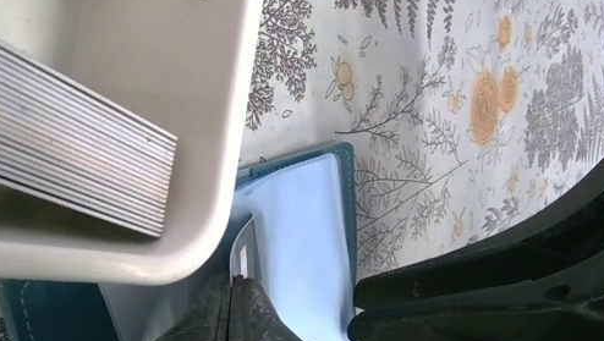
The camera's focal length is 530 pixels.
(1) Calculate the distance from point (230, 339) to point (340, 231). Report lengths in cm. Just the number.
Solution: 13.1
(2) quick q: point (230, 339) farther from cam than point (340, 231)? Answer yes or no.
Solution: No
(3) Judging from the image, how far is point (526, 149) from point (121, 278), in cm? Just the number.
Solution: 38.7
(4) Checking: how far is point (602, 181) from my camera right now, in cm? Just the number.
Solution: 21.8
(5) distance point (261, 49) and point (602, 181)
Report lengths in cm. Just the number.
Solution: 14.2
(6) Point (261, 49) is less than 50 cm from camera, true? Answer yes or no.
Solution: Yes
